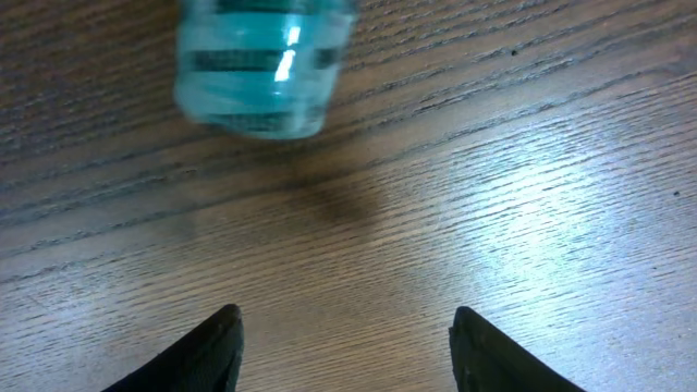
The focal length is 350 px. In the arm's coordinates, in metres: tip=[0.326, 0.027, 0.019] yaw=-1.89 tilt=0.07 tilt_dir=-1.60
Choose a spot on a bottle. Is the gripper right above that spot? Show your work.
Bottle: pixel (259, 47)
Spot straight below the gripper: (339, 263)
Gap right in the image ≈ -0.017 m
Gap up in the image ≈ 0.068 m
Image right, in the arm's axes = (cos(yaw), sin(yaw)) = (cos(-1.89), sin(-1.89)) = (-0.314, -0.949)
Image up, in the arm's axes = (-sin(yaw), cos(yaw)) = (0.949, -0.314)
Move = gap right × image right + gap up × image up = -0.017 × (-0.314, -0.949) + 0.068 × (0.949, -0.314) = (0.070, -0.005) m
Goal = tip + move = (0.326, 0.027) + (0.070, -0.005) = (0.396, 0.022) m
Length of the move = √(0.070² + (-0.005)²) = 0.070 m
Lined up (within 0.02 m)? 0.070 ≥ 0.02, so no
